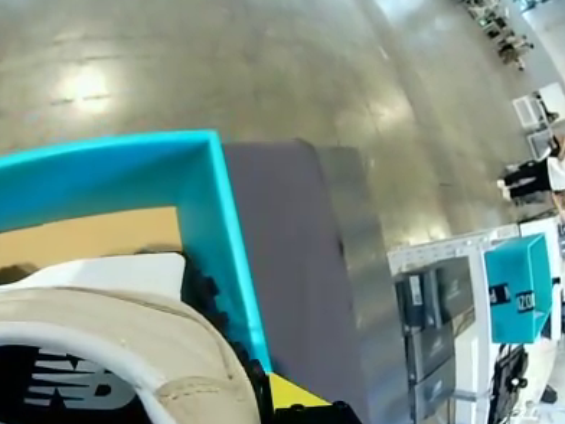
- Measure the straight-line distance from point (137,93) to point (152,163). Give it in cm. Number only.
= 117.8
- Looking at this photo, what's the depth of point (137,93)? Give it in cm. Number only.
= 114.1
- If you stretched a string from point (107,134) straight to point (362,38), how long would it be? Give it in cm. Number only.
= 215.2
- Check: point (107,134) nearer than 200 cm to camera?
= yes
